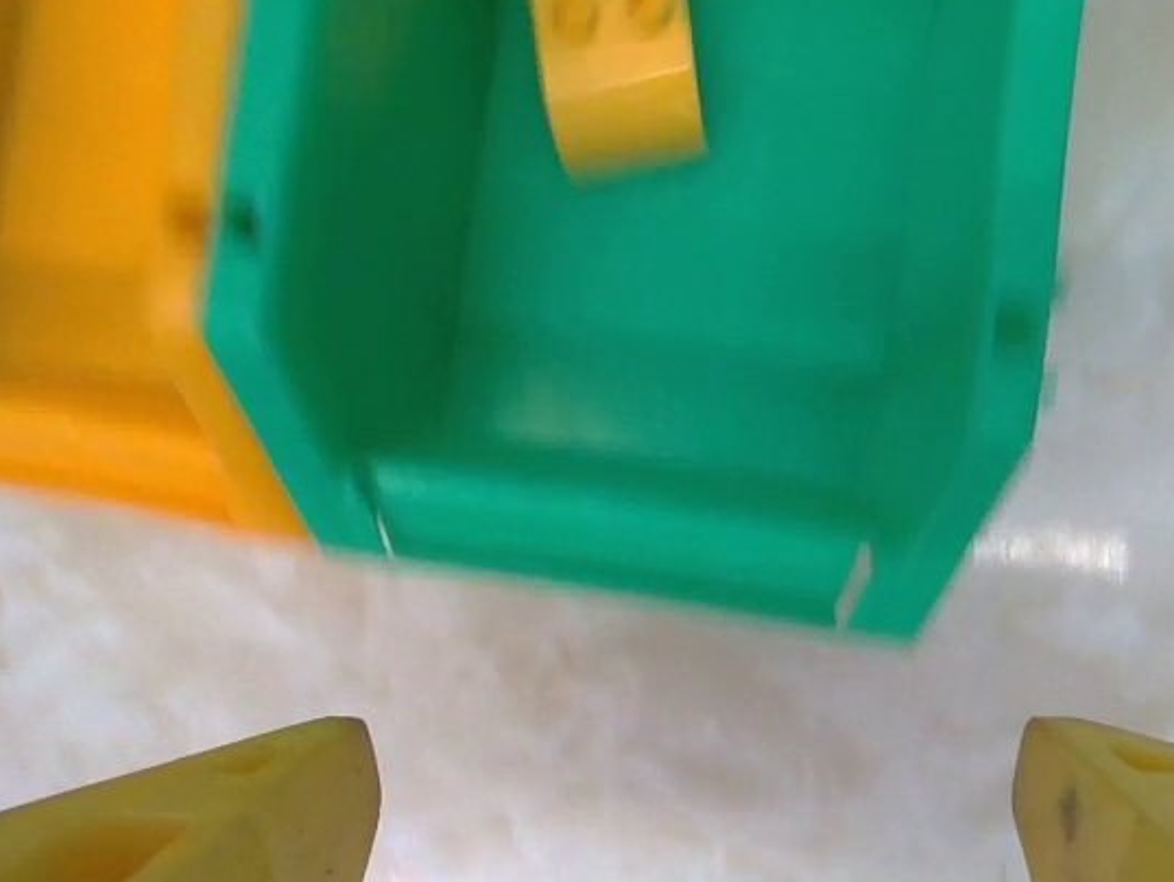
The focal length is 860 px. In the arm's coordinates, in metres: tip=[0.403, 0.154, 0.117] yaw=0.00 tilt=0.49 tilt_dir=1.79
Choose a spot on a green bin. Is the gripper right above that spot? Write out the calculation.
Green bin: at (732, 378)
Going straight down, the gripper lands at: (738, 628)
Offset right in the image ~ -0.003 m
Offset up in the image ~ 0.051 m
Image right, in the arm's axes = (cos(yaw), sin(yaw)) = (cos(0.00), sin(0.00)) = (1.000, 0.000)
Image up, in the arm's axes = (-sin(yaw), cos(yaw)) = (0.000, 1.000)
Move = offset right * image right + offset up * image up = -0.003 * (1.000, 0.000) + 0.051 * (0.000, 1.000) = (-0.003, 0.051) m
Target = tip + move = (0.403, 0.154) + (-0.003, 0.051) = (0.400, 0.205) m
Distance to move = sqrt((-0.003)**2 + 0.051**2) = 0.051 m
Lined up (within 0.02 m)? 0.051 >= 0.02, so no
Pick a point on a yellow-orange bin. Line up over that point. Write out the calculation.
Yellow-orange bin: at (116, 1)
Going straight down, the gripper lands at: (738, 628)
Offset right in the image ~ -0.152 m
Offset up in the image ~ 0.145 m
Image right, in the arm's axes = (cos(yaw), sin(yaw)) = (cos(0.00), sin(0.00)) = (1.000, 0.000)
Image up, in the arm's axes = (-sin(yaw), cos(yaw)) = (0.000, 1.000)
Move = offset right * image right + offset up * image up = -0.152 * (1.000, 0.000) + 0.145 * (0.000, 1.000) = (-0.152, 0.145) m
Target = tip + move = (0.403, 0.154) + (-0.152, 0.145) = (0.251, 0.299) m
Distance to move = sqrt((-0.152)**2 + 0.145**2) = 0.210 m
Already lined up (within 0.02 m)? 0.210 >= 0.02, so no
